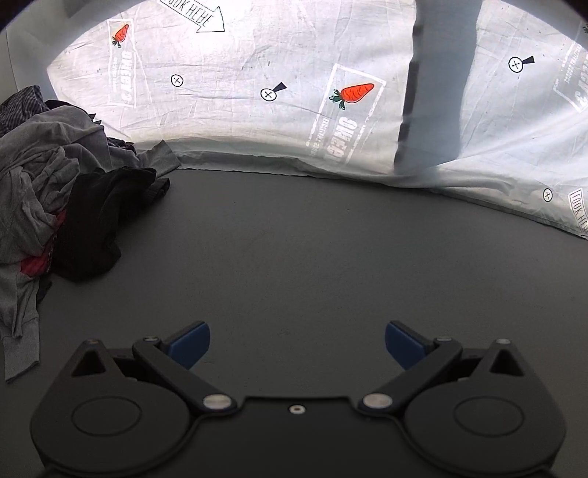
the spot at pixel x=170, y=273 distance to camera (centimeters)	31.4
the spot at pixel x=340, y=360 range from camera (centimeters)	23.8
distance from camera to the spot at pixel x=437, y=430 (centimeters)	4.3
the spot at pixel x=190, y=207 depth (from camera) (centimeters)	40.6
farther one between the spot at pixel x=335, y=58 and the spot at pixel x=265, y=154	spot at pixel x=265, y=154
